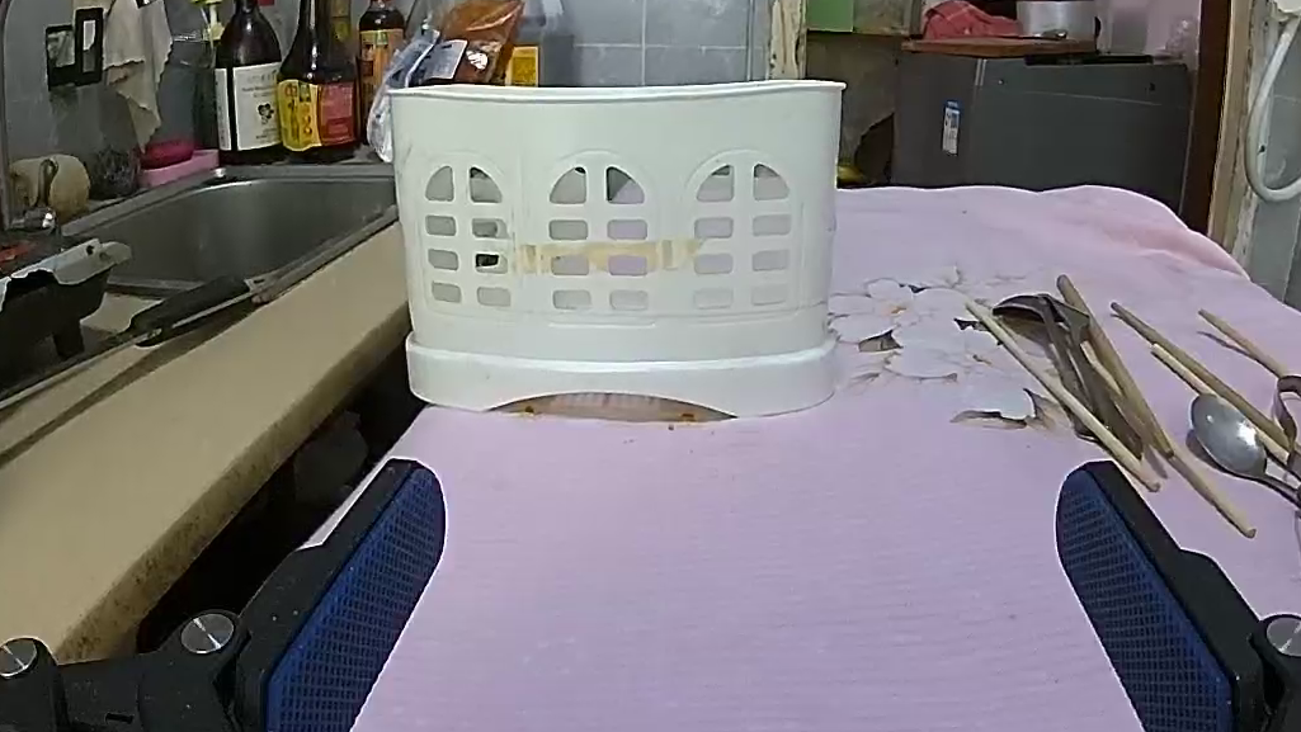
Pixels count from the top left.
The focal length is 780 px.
need width of the white perforated utensil holder seen at (620, 246)
I need it in millimetres. Leave out the unit. 116
What does the white perforated utensil holder seen at (620, 246) measure lengthwise? I need it in millimetres. Leave out the unit. 176
Which is nearest the camera out of the pink cloth seen at (740, 665) and the spoon seen at (1229, 443)? pink cloth
For the white perforated utensil holder seen at (620, 246) and the sink seen at (232, 227), whose distance to the camera is larger? sink
